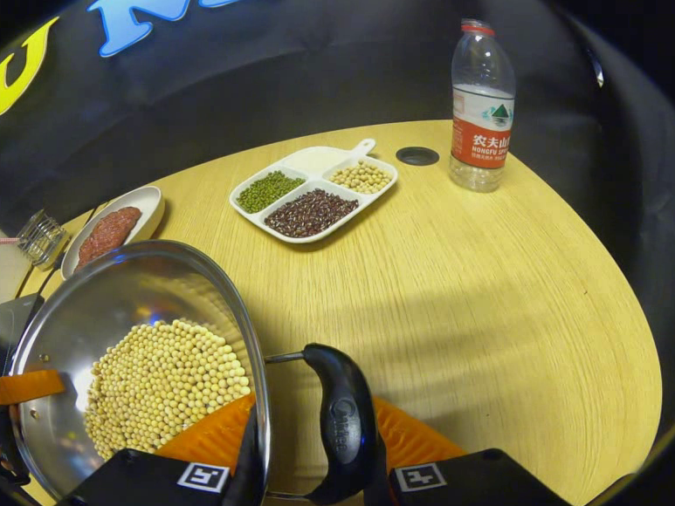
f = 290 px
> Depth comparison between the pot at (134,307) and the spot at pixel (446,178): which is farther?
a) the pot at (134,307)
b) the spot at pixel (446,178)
b
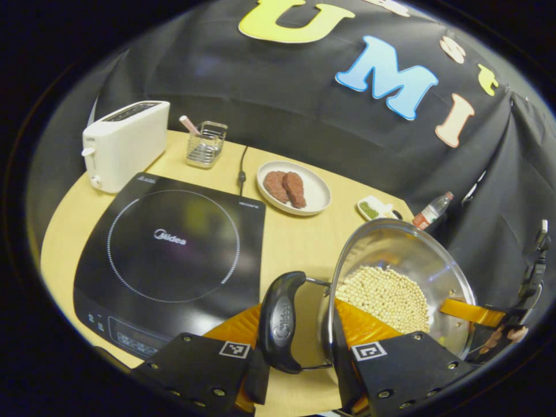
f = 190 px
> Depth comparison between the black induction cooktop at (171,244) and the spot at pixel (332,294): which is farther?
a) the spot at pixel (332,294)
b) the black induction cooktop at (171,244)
b
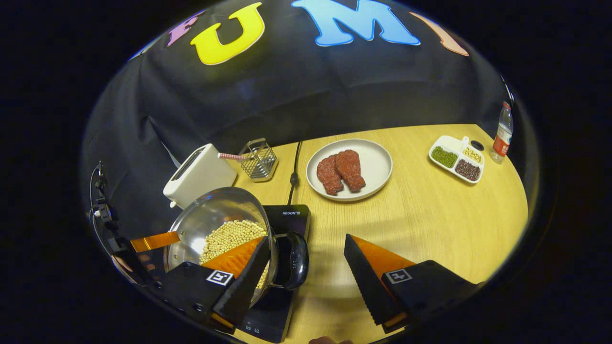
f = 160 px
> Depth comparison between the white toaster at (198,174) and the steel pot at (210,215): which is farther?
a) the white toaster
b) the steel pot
a
